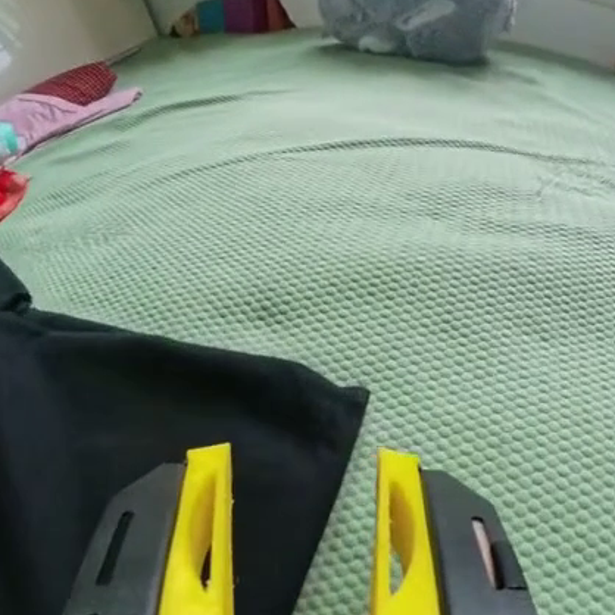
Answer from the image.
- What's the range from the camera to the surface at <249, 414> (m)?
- approx. 0.209 m
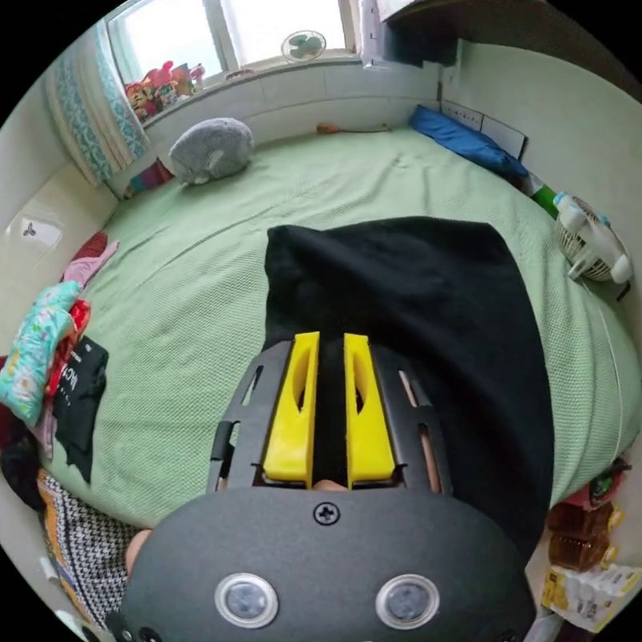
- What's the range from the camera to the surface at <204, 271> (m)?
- approx. 0.508 m
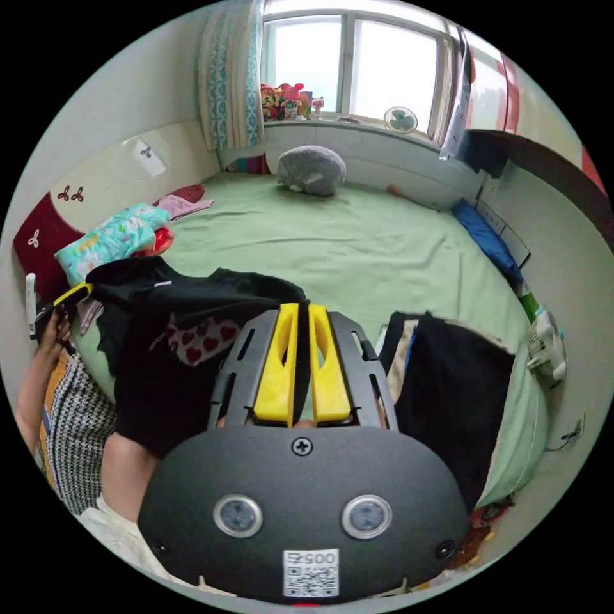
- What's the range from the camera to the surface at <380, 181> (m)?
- approx. 1.083 m
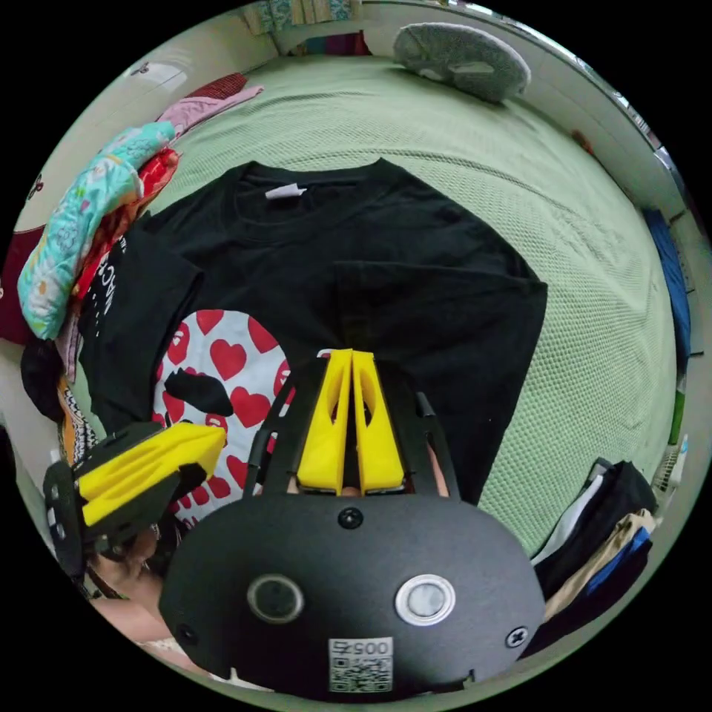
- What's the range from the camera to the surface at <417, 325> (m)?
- approx. 0.165 m
